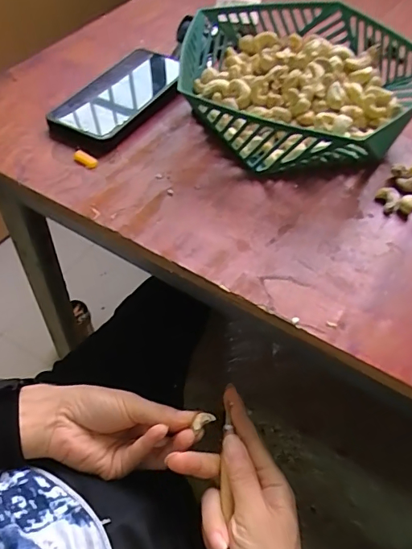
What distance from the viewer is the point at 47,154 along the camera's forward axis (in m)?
0.431

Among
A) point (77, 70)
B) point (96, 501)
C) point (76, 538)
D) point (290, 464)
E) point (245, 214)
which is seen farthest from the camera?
point (290, 464)

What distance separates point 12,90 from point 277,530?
48.6cm

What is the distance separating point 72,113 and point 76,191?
0.381ft

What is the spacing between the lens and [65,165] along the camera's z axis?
1.384 ft

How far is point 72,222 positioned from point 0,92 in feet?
0.630

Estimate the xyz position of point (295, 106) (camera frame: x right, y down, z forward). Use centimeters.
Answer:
(8.1, -15.0, 43.0)

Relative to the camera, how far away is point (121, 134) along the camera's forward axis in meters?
0.443

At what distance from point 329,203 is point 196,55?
20.5 cm

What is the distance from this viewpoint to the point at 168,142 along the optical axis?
0.451 m

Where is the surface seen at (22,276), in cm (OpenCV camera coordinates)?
(-40.8, 0.6, 100.9)

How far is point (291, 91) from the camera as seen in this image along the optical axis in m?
0.429

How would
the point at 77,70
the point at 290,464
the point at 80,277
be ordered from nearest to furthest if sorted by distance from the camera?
1. the point at 77,70
2. the point at 290,464
3. the point at 80,277

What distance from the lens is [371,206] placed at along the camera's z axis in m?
0.401

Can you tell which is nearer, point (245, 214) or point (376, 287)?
point (376, 287)

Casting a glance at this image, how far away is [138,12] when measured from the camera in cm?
58.3

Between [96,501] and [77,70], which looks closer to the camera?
[96,501]

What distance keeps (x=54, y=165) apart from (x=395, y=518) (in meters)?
0.676

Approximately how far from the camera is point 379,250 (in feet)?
1.216

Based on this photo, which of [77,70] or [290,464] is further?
[290,464]

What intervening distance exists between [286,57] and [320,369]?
0.559 metres

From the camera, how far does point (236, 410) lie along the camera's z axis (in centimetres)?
36.8

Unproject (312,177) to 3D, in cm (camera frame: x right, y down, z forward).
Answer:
(9.5, -8.5, 42.0)
